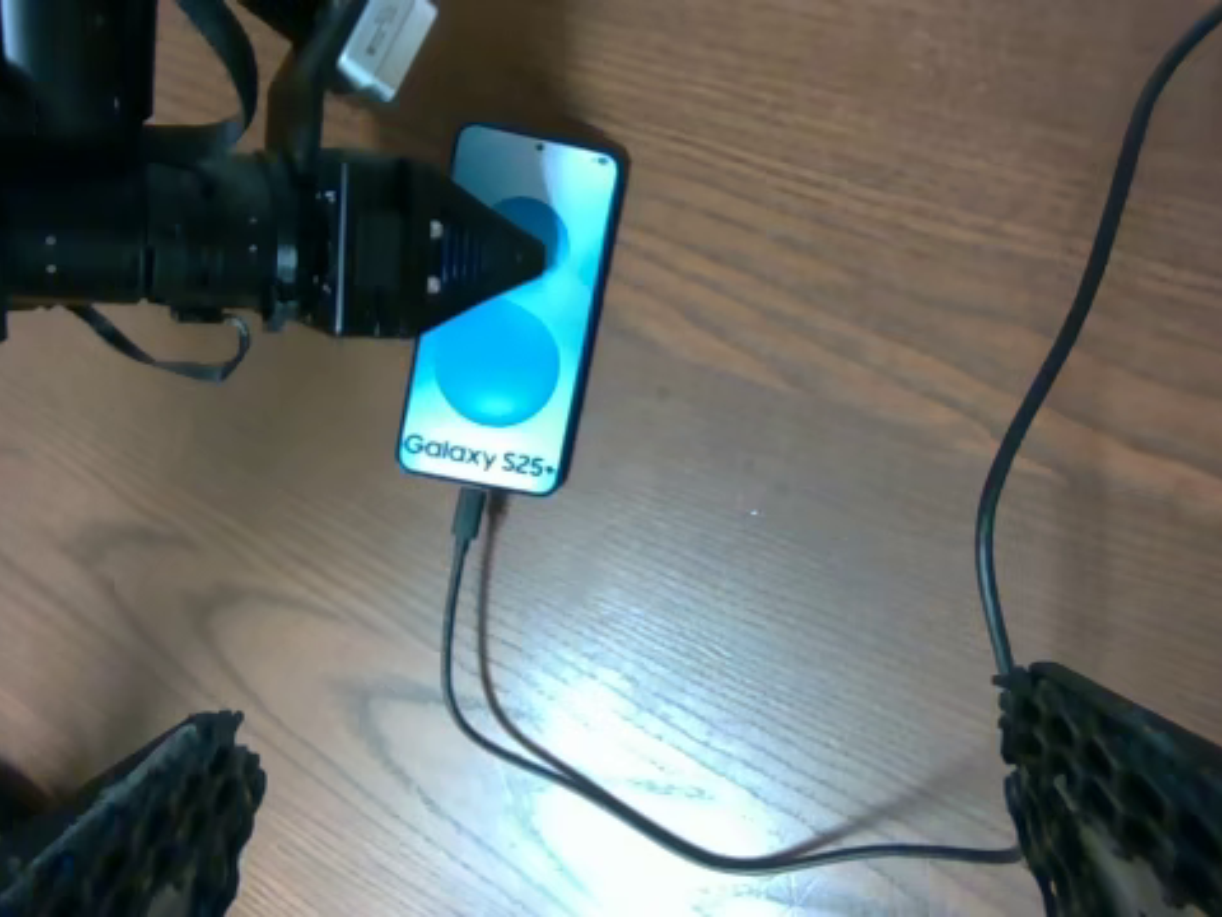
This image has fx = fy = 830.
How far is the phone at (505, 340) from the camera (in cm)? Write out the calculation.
Physical size ≈ 15.7 cm
Edge pixels: (478, 482), (546, 137)
Size in the image = sqrt((546 - 478)^2 + (482 - 137)^2) = 352 px
Distance from the camera = focal length * physical size / size in the image = 830 * 15.7 / 352 = 37.0 cm
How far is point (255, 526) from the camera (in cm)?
44.3
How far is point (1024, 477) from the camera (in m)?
0.320
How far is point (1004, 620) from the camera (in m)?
0.322
